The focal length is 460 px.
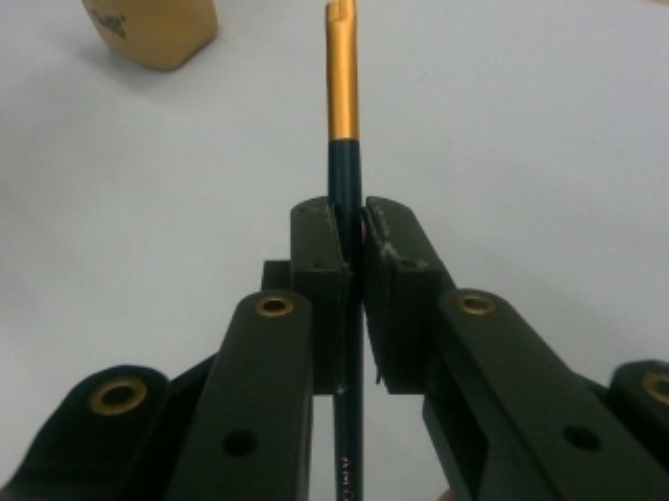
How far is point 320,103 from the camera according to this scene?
0.847ft

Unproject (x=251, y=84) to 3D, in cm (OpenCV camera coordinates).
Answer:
(-5.0, -10.1, 27.4)

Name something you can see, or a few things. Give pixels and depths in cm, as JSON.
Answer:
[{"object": "handle", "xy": [343, 199], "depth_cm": 9.4}]

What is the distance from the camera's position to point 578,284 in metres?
0.184

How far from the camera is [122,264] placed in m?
0.213

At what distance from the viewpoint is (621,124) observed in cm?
22.5

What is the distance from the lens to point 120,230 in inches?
8.84

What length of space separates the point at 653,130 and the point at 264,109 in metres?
0.198

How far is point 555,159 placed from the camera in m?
0.219

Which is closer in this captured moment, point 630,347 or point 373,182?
point 630,347

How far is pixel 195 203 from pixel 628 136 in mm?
213

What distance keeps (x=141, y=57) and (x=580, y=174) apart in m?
0.261

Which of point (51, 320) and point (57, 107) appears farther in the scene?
point (57, 107)

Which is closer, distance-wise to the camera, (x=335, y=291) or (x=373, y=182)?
(x=335, y=291)

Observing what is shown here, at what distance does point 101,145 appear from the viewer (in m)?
0.261

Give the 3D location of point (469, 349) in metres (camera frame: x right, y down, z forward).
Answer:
(0.018, 0.013, 0.061)

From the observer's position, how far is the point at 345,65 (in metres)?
0.097

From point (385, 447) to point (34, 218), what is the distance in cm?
21.3
